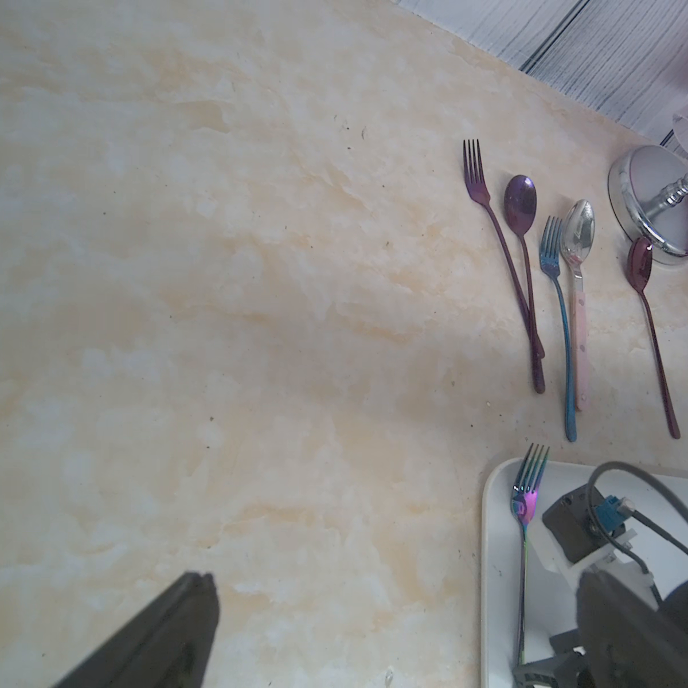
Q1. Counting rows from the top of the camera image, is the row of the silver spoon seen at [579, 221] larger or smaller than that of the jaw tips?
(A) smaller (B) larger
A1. A

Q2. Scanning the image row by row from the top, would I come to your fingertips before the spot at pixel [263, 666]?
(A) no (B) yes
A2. B

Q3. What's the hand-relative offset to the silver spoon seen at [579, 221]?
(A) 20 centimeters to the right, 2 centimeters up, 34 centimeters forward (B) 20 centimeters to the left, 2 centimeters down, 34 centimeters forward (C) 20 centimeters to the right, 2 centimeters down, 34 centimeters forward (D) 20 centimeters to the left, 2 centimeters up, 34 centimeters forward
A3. A

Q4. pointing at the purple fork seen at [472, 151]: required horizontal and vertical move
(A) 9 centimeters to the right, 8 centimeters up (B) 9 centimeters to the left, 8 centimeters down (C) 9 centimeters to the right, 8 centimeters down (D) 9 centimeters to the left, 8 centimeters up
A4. A

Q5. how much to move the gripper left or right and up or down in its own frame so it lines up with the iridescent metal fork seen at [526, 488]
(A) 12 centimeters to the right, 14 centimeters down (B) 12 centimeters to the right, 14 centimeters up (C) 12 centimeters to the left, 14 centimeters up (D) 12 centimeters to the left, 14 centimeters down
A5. A

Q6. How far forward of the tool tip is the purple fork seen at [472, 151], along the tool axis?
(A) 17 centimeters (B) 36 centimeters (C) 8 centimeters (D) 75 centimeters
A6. B

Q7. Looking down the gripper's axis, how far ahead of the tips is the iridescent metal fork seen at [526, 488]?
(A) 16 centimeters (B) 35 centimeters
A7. A

